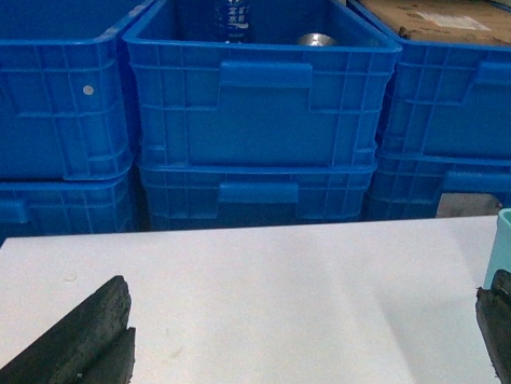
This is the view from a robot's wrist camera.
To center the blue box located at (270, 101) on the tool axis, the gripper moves 1 centimeter to the left and 11 centimeters down.
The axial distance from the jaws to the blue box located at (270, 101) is 42 centimeters.
